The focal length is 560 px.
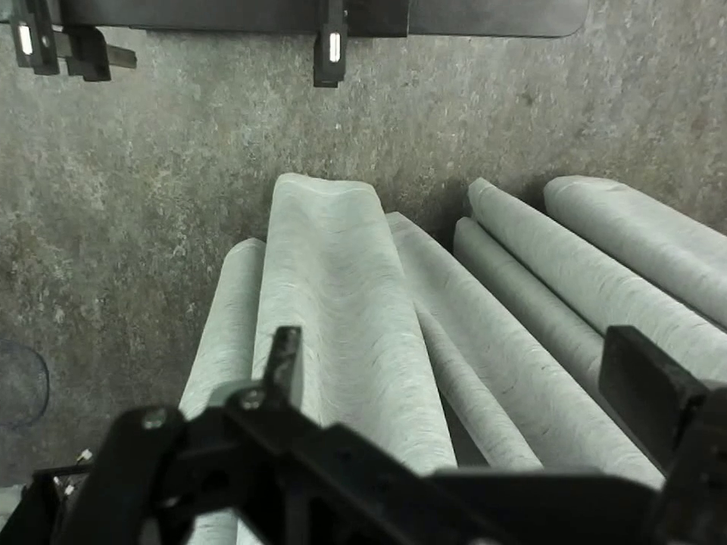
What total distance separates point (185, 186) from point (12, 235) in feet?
1.685

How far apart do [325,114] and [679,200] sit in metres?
1.076

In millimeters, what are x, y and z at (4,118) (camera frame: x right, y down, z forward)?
(-950, -408, 1432)

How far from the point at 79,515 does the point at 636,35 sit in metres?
1.745

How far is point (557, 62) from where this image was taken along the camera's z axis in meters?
1.505

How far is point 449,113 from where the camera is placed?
1.524 meters

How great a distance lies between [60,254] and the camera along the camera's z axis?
156.8 centimetres

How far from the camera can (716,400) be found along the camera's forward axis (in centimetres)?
11.7

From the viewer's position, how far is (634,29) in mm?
1497

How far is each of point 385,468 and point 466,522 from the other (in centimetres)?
1.7

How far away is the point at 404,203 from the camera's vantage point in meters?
1.596

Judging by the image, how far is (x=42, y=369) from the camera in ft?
5.522

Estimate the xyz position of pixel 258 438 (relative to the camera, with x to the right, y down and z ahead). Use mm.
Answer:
(-19, 31, 102)

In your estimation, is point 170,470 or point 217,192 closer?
point 170,470

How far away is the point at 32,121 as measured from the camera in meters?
1.442

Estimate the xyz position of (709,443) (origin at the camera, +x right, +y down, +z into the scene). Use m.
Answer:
(0.058, 0.029, 0.096)

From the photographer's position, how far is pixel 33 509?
1760mm

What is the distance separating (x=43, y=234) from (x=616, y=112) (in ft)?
5.393

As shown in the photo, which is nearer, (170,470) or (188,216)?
(170,470)

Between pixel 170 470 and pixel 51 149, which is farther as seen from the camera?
pixel 51 149

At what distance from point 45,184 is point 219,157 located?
488 millimetres
